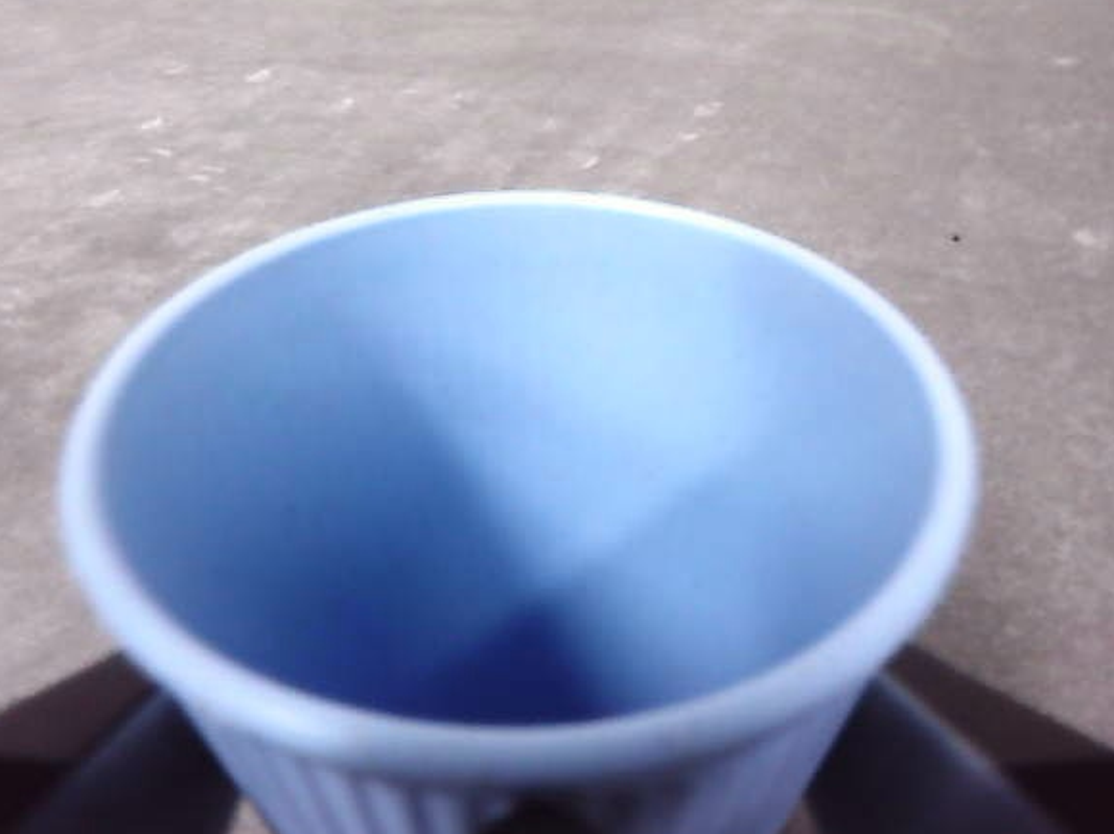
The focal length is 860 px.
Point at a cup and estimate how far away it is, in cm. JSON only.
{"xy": [520, 537], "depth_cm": 12.6}
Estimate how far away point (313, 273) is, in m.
0.101
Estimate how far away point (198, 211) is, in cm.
36.5
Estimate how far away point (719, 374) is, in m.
0.103
